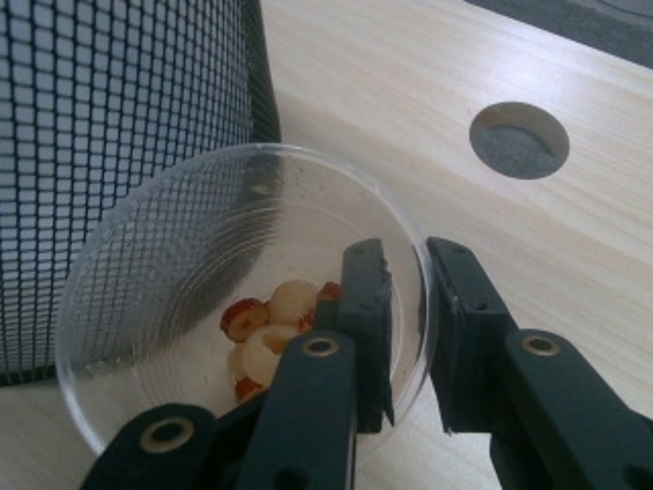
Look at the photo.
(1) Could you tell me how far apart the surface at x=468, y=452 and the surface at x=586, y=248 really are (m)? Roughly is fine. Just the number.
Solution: 0.10
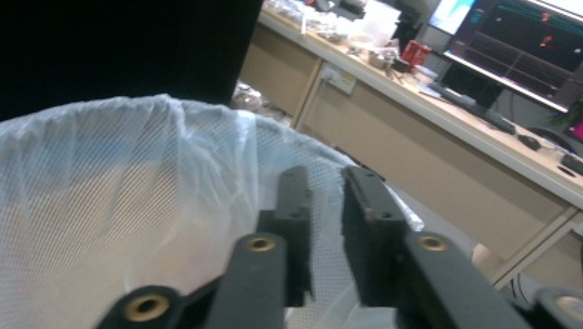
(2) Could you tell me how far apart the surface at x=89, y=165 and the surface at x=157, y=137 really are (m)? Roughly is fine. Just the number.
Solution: 0.04
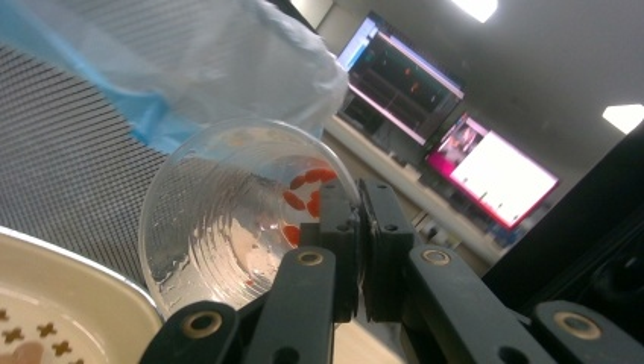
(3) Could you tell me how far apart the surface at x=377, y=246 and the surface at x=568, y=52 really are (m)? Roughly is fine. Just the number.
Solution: 3.48
